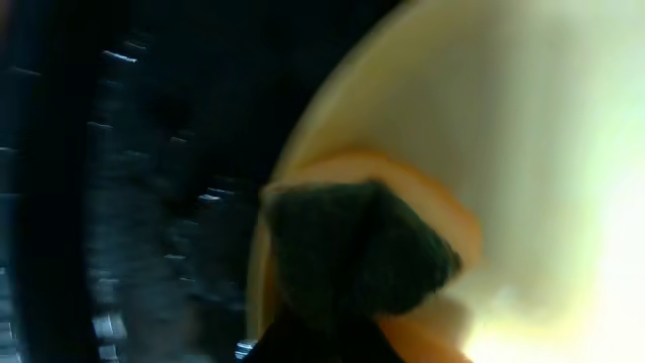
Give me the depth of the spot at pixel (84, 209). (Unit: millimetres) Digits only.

99

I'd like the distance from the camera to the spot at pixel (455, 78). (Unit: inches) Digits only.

3.4

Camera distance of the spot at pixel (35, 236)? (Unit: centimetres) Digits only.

9.5

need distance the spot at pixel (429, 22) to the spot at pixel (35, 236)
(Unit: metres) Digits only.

0.126

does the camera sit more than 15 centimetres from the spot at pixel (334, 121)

No.

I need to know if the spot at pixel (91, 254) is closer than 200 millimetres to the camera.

Yes.

